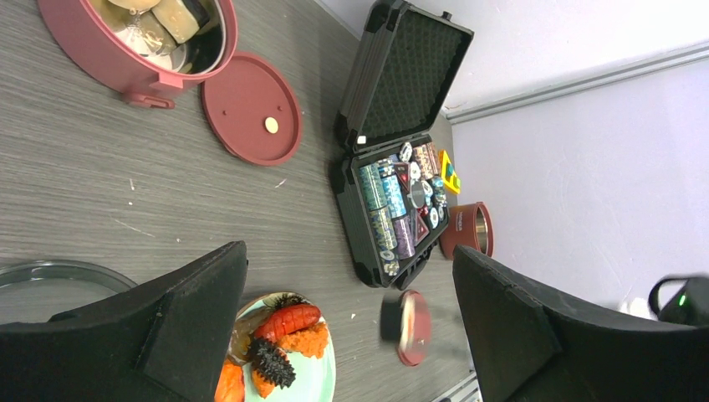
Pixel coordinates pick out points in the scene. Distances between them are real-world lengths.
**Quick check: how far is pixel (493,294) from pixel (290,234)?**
Around 0.40 m.

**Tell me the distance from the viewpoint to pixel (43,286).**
Roughly 0.27 m.

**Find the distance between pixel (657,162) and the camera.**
It's roughly 0.81 m from the lens.

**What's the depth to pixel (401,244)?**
About 0.61 m.

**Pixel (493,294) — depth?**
Maybe 0.10 m.

